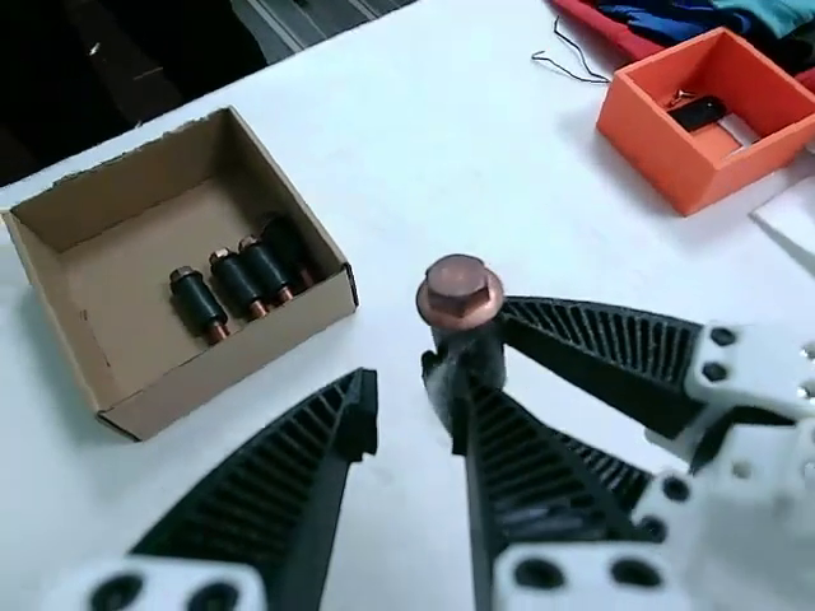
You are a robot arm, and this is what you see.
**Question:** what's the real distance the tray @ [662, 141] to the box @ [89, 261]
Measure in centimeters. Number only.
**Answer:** 40.1

